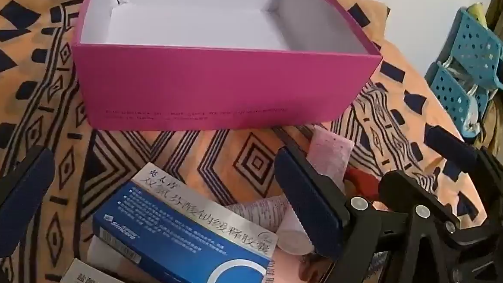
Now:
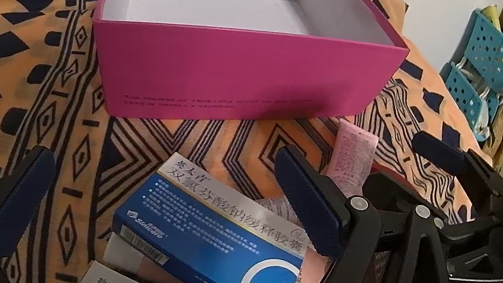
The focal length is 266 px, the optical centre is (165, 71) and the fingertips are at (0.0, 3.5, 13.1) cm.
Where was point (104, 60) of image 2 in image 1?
[84, 81]
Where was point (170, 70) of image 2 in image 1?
[145, 88]
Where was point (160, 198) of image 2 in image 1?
[134, 204]
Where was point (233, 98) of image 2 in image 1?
[206, 110]
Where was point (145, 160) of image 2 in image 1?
[125, 170]
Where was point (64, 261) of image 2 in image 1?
[53, 263]
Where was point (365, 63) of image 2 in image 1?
[339, 73]
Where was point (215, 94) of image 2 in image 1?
[190, 107]
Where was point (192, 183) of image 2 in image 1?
[163, 190]
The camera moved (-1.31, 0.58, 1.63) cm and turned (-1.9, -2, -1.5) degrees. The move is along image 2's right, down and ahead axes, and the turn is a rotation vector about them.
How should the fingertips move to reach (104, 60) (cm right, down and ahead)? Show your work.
In image 1: (84, 81)
Lens distortion: too large to triangulate
Estimated depth ≈ 18.9 cm
Right of the camera = (x - centre x) × depth / focal length = (104 - 165) × 18.9 / 266 = -4.3 cm
Down from the camera = (y - centre y) × depth / focal length = (60 - 71) × 18.9 / 266 = -0.8 cm
From the fingertips = (right, down, depth) - fingertips = (-4.3, -0.8, 18.9) - (0.0, 3.5, 13.1) = (-4.3, -4.3, 5.8) cm
If I closed now, would that point be between the fingertips? no
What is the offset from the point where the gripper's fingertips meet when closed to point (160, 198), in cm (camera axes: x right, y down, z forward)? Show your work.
In image 1: (134, 204)
Lens distortion: too large to triangulate
Estimated depth ≈ 13.4 cm
Right of the camera ≈ -0.3 cm
Down from the camera ≈ 7.0 cm
From the fingertips = (right, down, depth) - fingertips = (-0.3, 7.0, 13.4) - (0.0, 3.5, 13.1) = (-0.3, 3.5, 0.3) cm
If I closed now, would that point be between the fingertips? no
